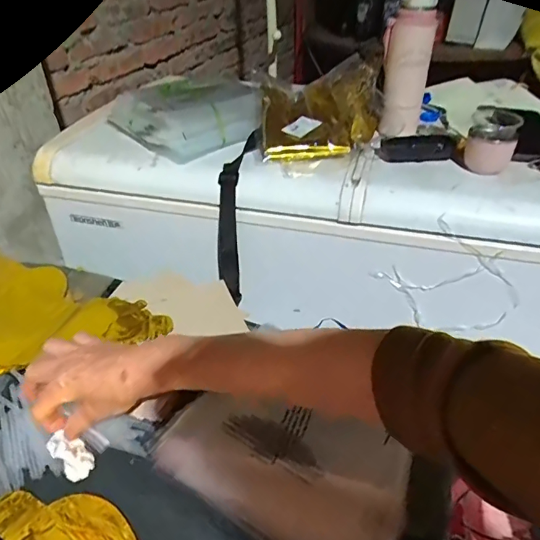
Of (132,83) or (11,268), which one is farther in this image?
(132,83)

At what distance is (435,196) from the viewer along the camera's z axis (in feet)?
2.133

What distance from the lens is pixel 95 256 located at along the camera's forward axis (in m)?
0.840

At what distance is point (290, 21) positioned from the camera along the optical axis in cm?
236.6

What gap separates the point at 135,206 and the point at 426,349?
557 mm

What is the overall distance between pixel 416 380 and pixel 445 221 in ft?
1.138

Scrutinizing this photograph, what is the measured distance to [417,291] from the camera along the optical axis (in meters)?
0.704

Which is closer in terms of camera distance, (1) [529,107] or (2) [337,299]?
(2) [337,299]

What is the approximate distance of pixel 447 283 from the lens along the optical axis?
0.679 m

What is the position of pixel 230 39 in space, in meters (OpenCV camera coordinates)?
(-0.149, -0.864, 1.760)

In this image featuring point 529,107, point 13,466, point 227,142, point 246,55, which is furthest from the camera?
point 246,55

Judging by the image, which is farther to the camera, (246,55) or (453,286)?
(246,55)

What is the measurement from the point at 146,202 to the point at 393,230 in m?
0.388

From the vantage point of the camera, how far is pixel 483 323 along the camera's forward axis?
0.703m

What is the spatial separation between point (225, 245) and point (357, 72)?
1.201ft

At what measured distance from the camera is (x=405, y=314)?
28.89 inches

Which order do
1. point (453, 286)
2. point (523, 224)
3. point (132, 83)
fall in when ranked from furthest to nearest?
point (132, 83) > point (453, 286) > point (523, 224)

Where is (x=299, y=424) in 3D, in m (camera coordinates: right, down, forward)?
(0.032, 0.163, 0.497)

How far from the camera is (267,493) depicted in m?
0.475

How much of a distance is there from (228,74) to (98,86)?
668 millimetres

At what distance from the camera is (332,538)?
45.6cm

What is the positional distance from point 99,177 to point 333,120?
0.381 meters

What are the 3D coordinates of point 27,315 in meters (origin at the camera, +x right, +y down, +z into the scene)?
(-0.341, 0.064, 0.661)
